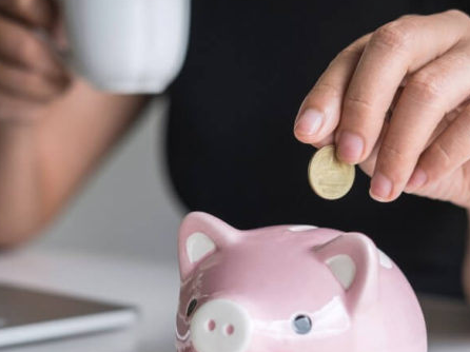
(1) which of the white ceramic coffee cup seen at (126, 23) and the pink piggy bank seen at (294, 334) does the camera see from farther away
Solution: It would be the white ceramic coffee cup.
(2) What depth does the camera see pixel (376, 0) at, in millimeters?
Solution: Somewhere near 1119 millimeters.
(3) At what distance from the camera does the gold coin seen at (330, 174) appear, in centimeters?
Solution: 69.0 centimeters from the camera.
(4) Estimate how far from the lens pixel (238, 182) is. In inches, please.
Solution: Estimated at 47.8 inches.
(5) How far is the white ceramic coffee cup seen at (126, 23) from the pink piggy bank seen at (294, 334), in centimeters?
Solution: 34.3 centimeters
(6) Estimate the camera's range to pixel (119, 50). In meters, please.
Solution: 0.954 meters, roughly.
